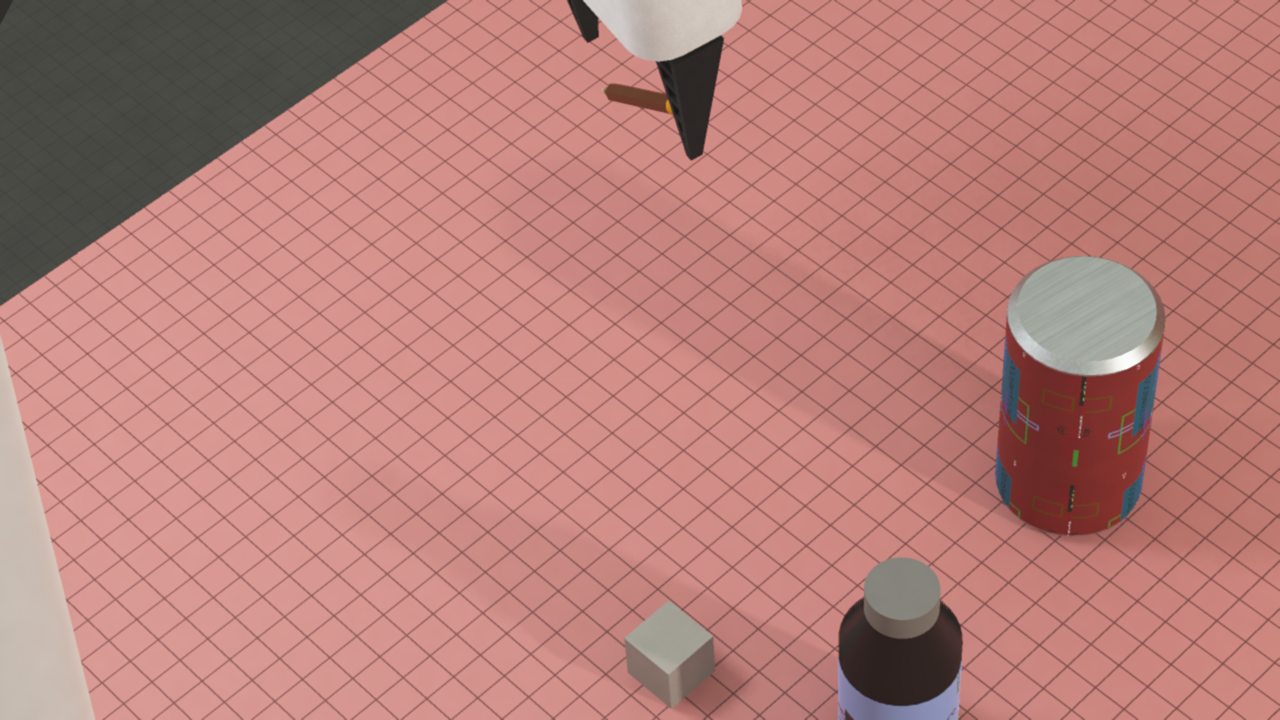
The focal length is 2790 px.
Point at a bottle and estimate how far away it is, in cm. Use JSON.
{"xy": [899, 648], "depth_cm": 109.9}
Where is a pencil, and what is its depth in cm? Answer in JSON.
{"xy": [638, 97], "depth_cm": 121.1}
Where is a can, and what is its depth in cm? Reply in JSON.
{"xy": [1077, 394], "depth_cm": 116.5}
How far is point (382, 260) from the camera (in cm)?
137.5
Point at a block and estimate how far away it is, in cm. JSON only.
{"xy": [670, 654], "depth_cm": 118.6}
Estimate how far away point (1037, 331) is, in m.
1.165
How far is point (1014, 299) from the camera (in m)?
1.179
